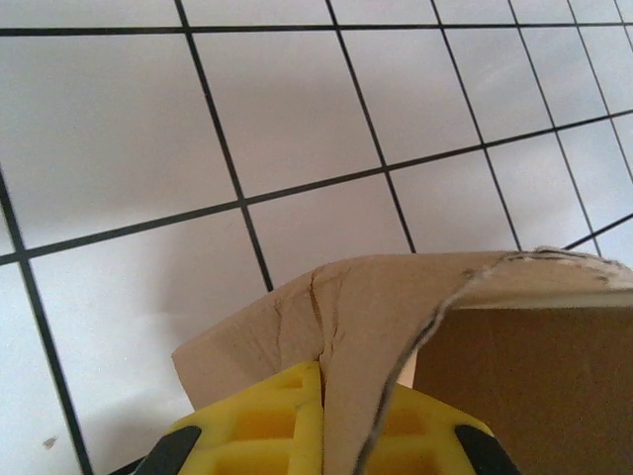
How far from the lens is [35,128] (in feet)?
0.57

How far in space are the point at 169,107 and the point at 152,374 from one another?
0.431 ft

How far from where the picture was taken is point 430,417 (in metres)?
0.07

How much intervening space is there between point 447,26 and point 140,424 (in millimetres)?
338

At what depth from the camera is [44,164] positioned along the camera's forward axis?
0.17 metres

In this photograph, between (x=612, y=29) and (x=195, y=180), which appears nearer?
(x=195, y=180)

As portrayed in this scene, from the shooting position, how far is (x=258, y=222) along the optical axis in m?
0.21

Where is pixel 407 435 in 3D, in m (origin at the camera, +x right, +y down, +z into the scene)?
(0.015, 0.031, 0.061)

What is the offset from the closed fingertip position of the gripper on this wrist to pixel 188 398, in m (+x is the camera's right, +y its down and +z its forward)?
(-0.059, 0.039, 0.085)

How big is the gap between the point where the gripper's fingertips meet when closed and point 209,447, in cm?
4.0

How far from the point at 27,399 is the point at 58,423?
1.6 centimetres

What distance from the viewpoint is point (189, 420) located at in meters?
0.07

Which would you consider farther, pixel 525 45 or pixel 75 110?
pixel 525 45

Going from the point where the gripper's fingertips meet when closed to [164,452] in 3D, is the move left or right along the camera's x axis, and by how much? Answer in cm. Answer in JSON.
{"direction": "left", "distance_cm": 2.3}

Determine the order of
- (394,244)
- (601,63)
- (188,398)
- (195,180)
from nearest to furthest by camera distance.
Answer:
1. (188,398)
2. (195,180)
3. (394,244)
4. (601,63)

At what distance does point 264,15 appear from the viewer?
23.5cm

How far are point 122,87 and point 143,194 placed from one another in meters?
0.06

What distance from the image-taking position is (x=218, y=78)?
0.705ft

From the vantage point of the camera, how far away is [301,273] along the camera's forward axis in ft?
0.71

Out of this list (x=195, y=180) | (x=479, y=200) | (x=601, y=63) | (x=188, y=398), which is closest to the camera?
(x=188, y=398)

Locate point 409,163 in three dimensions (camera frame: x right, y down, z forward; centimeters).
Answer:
(6.5, -5.1, 26.5)

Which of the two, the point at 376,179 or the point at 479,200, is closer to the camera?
the point at 376,179

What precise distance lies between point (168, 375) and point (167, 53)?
0.534 ft

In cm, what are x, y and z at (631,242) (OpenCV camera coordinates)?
(30.2, 0.3, 36.9)

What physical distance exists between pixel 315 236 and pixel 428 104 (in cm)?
14.0

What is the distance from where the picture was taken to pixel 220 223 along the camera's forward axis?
20.2cm

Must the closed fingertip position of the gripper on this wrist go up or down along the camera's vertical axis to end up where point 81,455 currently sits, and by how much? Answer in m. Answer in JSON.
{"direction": "down", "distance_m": 0.055}
